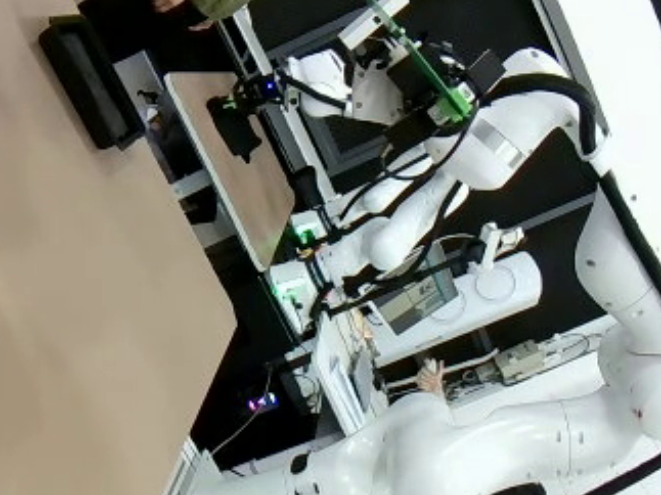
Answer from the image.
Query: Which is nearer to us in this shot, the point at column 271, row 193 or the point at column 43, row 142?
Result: The point at column 43, row 142.
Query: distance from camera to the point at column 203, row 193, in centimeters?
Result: About 226 cm.
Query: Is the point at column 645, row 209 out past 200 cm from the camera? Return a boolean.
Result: True
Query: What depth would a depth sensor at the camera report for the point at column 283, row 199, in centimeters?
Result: About 280 cm.
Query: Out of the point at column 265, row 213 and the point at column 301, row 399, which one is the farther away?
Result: The point at column 301, row 399.
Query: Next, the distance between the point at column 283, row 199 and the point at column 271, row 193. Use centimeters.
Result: About 20 cm.
